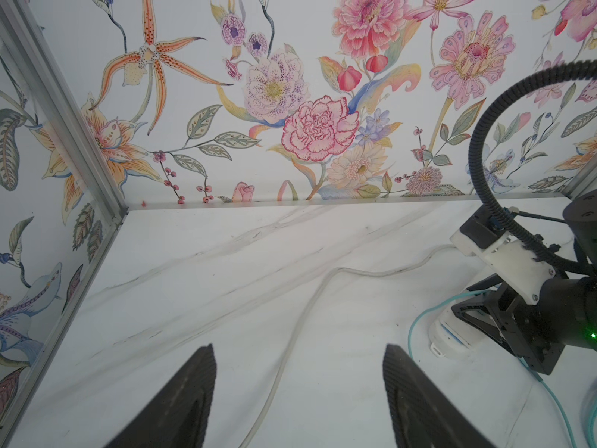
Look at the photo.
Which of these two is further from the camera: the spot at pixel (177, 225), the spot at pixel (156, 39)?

The spot at pixel (177, 225).

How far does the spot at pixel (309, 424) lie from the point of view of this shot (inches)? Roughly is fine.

About 12 in.

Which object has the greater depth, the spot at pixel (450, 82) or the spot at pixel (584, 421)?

The spot at pixel (450, 82).

